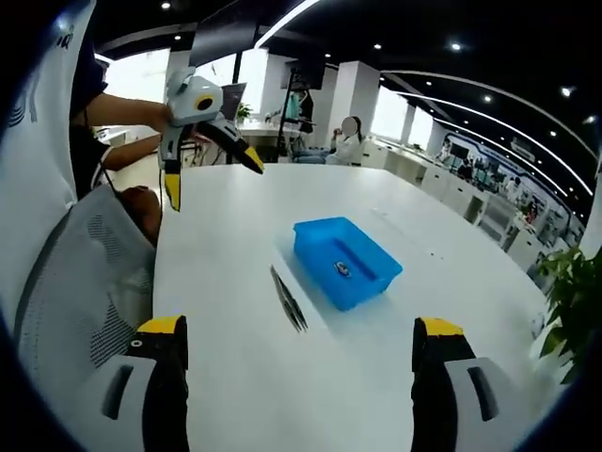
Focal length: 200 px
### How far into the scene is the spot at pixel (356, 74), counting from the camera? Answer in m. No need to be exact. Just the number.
3.12

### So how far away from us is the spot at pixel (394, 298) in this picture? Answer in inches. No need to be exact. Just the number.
12

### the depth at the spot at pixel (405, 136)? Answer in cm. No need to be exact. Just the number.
499

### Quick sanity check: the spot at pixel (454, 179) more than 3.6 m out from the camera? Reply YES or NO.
NO.

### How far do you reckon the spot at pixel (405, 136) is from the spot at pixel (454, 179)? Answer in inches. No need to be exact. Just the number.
155

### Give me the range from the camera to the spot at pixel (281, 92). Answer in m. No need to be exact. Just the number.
3.41

